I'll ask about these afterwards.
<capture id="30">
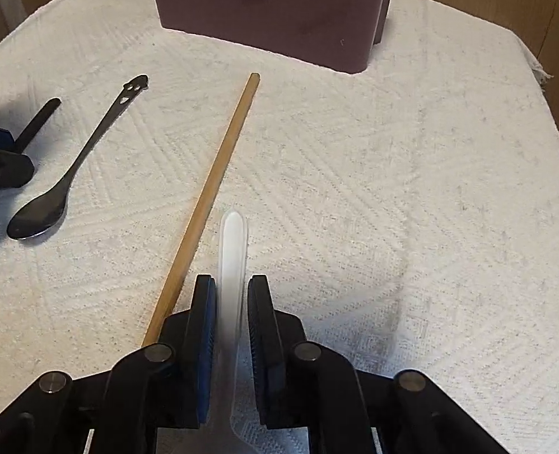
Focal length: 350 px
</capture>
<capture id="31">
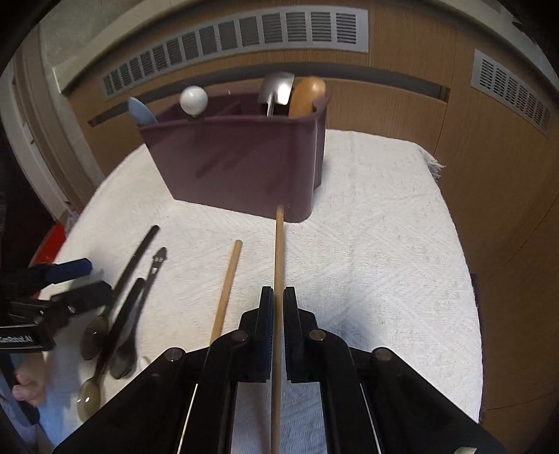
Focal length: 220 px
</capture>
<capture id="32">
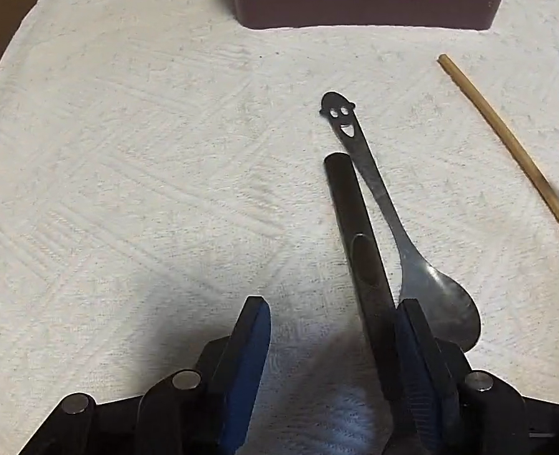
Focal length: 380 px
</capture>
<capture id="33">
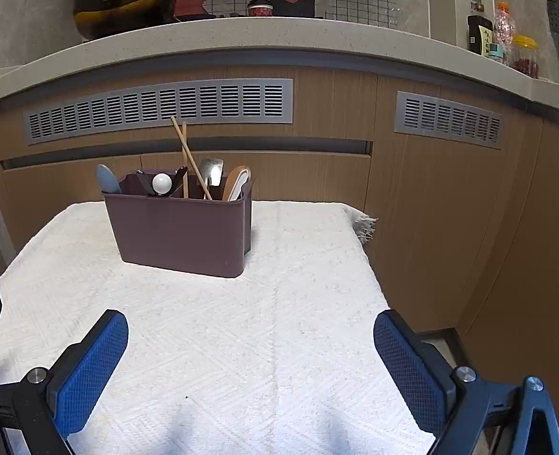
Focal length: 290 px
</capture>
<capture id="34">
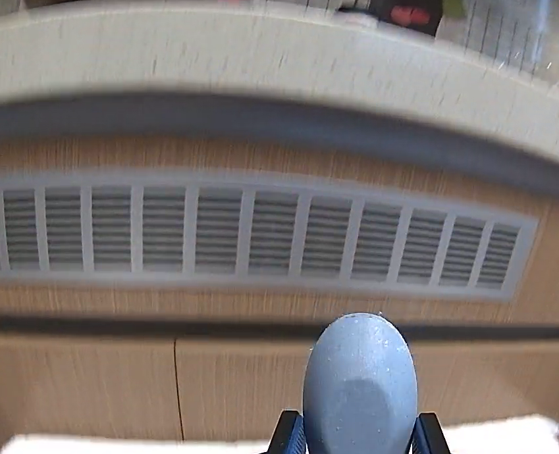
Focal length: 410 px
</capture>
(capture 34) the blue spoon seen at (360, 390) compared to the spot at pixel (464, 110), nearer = blue spoon seen at (360, 390)
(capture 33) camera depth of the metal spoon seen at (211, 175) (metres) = 0.369
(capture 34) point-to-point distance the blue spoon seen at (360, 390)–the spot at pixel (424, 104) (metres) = 0.200
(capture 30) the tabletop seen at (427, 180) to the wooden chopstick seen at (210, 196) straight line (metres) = 0.110
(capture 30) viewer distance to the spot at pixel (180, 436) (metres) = 0.098
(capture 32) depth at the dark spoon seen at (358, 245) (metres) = 0.146
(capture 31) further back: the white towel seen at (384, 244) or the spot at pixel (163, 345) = white towel seen at (384, 244)
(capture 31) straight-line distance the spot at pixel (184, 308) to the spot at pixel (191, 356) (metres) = 0.099
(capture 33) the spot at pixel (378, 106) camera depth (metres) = 0.480
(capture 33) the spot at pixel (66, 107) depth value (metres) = 0.444
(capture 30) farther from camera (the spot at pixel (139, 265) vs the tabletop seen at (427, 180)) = tabletop seen at (427, 180)
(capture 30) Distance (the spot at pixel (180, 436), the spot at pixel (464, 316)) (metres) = 0.119
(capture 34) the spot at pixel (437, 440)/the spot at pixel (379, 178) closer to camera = spot at pixel (437, 440)
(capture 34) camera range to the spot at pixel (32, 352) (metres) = 0.282
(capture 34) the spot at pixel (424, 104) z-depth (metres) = 0.241
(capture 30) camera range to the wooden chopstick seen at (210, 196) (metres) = 0.153
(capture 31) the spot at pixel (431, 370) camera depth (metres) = 0.105
